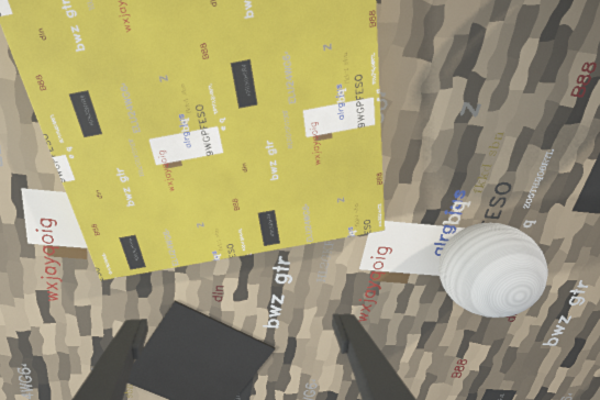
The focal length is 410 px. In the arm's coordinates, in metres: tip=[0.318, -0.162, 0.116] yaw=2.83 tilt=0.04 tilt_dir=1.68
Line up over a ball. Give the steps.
Ball: pixel (492, 269)
Where the gripper would land: (235, 216)
Gap right in the image ≈ 0.151 m
Gap up in the image ≈ -0.024 m
Image right, in the arm's axes = (cos(yaw), sin(yaw)) = (cos(2.83), sin(2.83)) = (-0.952, 0.307)
Image up, in the arm's axes = (-sin(yaw), cos(yaw)) = (-0.307, -0.952)
Move = gap right × image right + gap up × image up = 0.151 × (-0.952, 0.307) + (-0.024) × (-0.307, -0.952) = (-0.136, 0.069) m
New position = tip + move = (0.318, -0.162) + (-0.136, 0.069) = (0.182, -0.093) m
Length of the move = √((-0.136)² + 0.069²) = 0.153 m
Lined up before moving (within 0.02 m)? 0.153 ≥ 0.02, so no
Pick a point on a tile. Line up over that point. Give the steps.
Tile: pixel (198, 360)
Where the gripper would land: (235, 216)
Gap right in the image ≈ -0.032 m
Gap up in the image ≈ -0.134 m
Image right, in the arm's axes = (cos(yaw), sin(yaw)) = (cos(2.83), sin(2.83)) = (-0.952, 0.307)
Image up, in the arm's axes = (-sin(yaw), cos(yaw)) = (-0.307, -0.952)
Move = gap right × image right + gap up × image up = -0.032 × (-0.952, 0.307) + (-0.134) × (-0.307, -0.952) = (0.072, 0.118) m
New position = tip + move = (0.318, -0.162) + (0.072, 0.118) = (0.390, -0.044) m
Length of the move = √(0.072² + 0.118²) = 0.138 m
Lined up before moving (within 0.02 m)? 0.138 ≥ 0.02, so no
